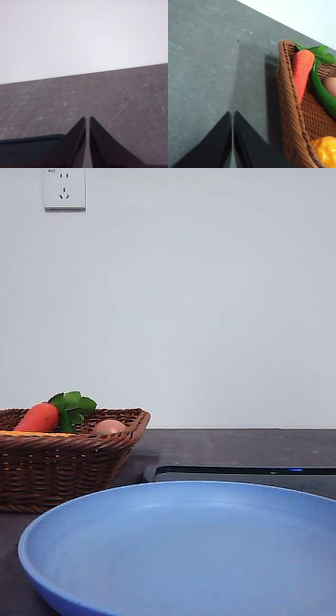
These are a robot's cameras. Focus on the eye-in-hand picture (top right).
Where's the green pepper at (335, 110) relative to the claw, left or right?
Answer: right
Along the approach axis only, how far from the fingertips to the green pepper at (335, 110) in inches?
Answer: about 8.3in
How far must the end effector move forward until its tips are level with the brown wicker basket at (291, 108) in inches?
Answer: about 4.6in
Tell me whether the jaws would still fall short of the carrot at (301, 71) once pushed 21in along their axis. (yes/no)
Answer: no
